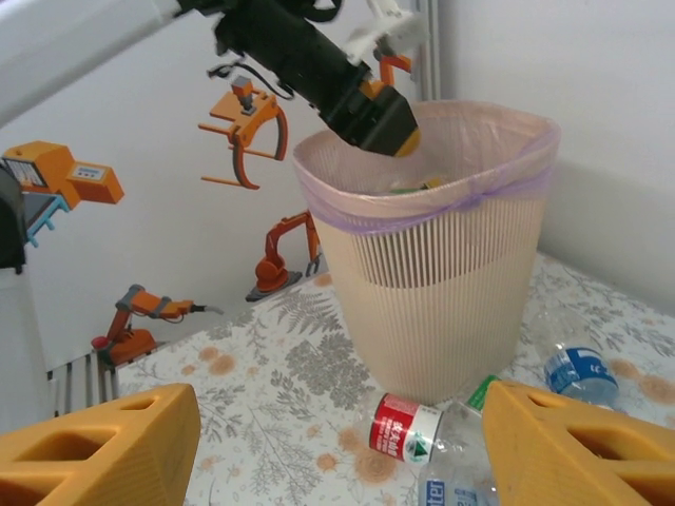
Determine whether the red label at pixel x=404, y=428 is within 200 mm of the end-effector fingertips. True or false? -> False
